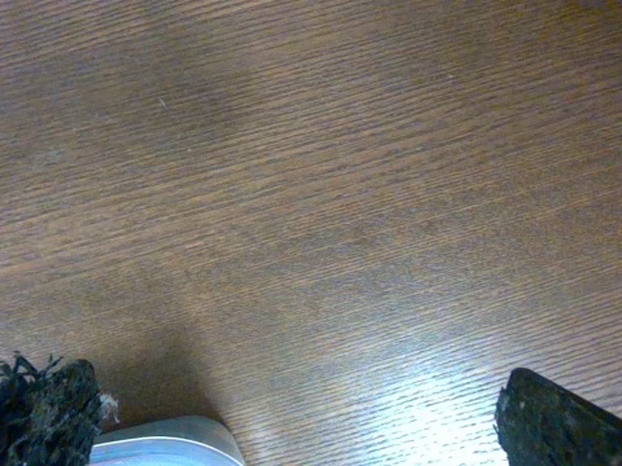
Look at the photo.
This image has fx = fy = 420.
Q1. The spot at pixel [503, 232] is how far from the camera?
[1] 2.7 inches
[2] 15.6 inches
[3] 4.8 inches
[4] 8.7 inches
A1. [4]

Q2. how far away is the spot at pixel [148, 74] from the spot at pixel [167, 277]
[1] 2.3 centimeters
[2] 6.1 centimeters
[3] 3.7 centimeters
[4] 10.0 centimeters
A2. [4]

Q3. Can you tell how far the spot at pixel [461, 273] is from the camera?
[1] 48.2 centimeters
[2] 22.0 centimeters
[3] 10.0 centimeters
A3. [2]

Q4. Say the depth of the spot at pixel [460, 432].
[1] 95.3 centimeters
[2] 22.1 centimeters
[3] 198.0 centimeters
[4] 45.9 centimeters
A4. [2]

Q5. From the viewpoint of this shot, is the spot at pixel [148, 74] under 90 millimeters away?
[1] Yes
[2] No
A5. [2]

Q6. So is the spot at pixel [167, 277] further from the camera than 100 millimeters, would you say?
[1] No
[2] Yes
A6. [2]

